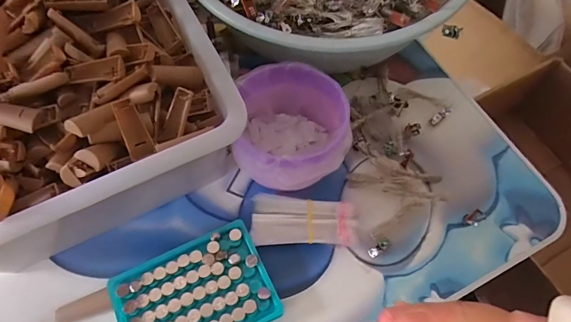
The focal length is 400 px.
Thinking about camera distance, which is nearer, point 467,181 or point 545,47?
point 467,181

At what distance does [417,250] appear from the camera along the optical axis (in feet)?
1.271

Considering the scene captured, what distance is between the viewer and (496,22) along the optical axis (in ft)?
2.884

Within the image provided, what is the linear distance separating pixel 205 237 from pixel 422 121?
0.893 feet

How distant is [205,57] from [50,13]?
13.2 centimetres

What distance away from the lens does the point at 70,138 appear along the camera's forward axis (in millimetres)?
313

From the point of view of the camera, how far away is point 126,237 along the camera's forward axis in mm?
395

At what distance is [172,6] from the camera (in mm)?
381

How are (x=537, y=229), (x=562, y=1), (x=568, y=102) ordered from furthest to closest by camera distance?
(x=562, y=1) → (x=568, y=102) → (x=537, y=229)

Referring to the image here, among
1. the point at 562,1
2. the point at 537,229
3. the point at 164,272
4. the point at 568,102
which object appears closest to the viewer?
the point at 164,272

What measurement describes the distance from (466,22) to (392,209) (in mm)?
736

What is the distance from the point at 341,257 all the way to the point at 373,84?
0.209 metres

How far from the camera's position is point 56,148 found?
0.310m

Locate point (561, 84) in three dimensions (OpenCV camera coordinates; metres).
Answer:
(0.448, -0.125, 0.642)

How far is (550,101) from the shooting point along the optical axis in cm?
67.5

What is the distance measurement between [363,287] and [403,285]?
1.49 inches

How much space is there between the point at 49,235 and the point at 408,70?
43.3cm

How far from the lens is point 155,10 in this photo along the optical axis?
378mm

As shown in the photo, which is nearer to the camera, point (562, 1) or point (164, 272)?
point (164, 272)

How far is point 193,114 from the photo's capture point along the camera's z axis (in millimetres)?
343

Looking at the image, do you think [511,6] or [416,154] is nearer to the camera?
[416,154]

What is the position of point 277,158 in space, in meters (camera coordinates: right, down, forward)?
(-0.007, -0.002, 0.329)

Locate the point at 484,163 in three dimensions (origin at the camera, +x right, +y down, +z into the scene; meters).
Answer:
(0.216, 0.003, 0.430)
